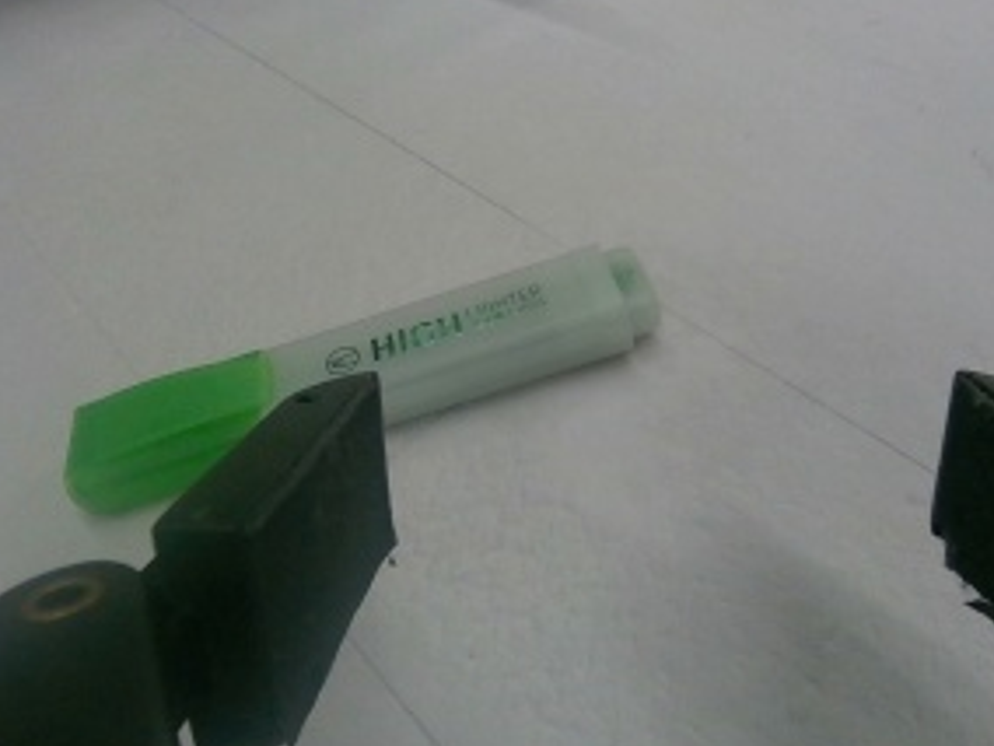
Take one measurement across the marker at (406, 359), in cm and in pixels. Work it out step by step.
True size ~ 12.0 cm
Edge pixels: (68, 467), (649, 283)
Size in the image = sqrt((649 - 68)**2 + (467 - 283)**2) = 609 px
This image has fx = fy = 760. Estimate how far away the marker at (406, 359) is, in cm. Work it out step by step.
Distance = focal length * true size / size in the image = 760 * 12.0 / 609 = 15.0 cm
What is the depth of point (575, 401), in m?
0.159
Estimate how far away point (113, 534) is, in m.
0.152
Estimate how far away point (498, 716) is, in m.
0.123
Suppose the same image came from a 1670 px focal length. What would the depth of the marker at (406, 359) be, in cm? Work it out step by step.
Distance = focal length * true size / size in the image = 1670 * 12.0 / 609 = 32.9 cm
